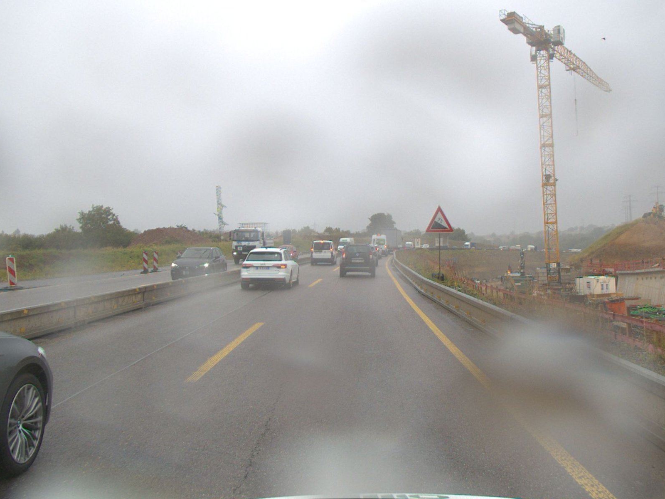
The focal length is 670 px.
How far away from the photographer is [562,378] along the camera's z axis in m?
7.72

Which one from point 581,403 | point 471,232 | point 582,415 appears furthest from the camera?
point 471,232

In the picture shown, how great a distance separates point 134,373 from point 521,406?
4.56 metres

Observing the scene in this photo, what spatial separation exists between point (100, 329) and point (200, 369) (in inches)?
195

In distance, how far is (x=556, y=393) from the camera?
23.0ft

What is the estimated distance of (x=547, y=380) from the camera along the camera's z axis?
766 cm

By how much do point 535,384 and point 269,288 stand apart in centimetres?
1600

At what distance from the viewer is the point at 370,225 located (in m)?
27.1

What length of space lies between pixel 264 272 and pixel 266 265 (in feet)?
0.76

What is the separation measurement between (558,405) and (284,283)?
1697cm

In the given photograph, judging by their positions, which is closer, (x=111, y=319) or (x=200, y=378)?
(x=200, y=378)

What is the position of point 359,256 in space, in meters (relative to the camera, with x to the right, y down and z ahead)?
(1.33, 0.32, 32.69)

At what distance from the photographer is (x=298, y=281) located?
2284 centimetres

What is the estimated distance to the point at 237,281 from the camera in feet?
74.6

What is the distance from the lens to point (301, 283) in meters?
22.8

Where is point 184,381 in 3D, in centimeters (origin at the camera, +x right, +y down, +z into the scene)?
(-166, 142, 764)

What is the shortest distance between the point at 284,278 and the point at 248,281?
1.24m

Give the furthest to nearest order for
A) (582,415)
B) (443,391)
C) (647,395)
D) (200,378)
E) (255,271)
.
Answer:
(255,271), (200,378), (443,391), (582,415), (647,395)

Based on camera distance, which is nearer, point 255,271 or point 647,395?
point 647,395

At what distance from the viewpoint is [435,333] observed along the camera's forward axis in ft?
39.4

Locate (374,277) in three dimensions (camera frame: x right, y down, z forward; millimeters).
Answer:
(1704, 1071, 26977)

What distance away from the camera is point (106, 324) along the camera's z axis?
522 inches

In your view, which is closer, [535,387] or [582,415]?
[582,415]
